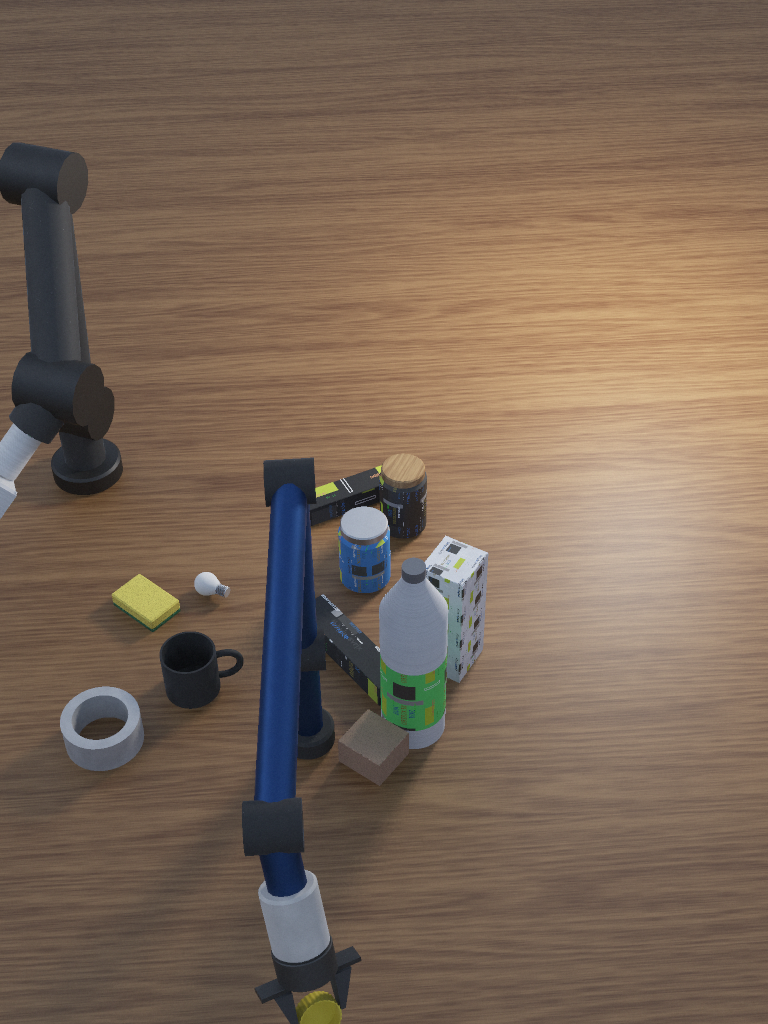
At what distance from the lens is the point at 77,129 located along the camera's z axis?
3.192m

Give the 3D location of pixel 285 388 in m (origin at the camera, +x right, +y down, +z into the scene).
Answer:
(-0.173, -0.217, 2.512)

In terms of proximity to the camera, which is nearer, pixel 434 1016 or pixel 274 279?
pixel 434 1016

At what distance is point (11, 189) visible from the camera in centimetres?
199.2

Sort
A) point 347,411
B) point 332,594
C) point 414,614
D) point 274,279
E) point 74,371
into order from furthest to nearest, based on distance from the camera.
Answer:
point 274,279, point 347,411, point 332,594, point 74,371, point 414,614

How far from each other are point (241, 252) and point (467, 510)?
85.5 cm

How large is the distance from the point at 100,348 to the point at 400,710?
1056mm

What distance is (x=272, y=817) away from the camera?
141.7 cm

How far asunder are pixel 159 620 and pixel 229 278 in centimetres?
90.3

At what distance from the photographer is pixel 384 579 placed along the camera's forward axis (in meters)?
2.144

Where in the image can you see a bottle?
(414, 655)

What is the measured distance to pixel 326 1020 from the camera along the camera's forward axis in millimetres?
1535

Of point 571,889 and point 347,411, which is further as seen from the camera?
point 347,411

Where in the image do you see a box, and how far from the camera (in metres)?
[350,647], 2.023 metres

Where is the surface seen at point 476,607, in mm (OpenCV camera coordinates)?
(128, 132, 1970)

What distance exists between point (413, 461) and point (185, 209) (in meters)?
1.041

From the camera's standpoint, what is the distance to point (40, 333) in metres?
1.937

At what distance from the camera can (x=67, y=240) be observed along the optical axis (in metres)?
1.981

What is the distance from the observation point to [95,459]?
2.303 m
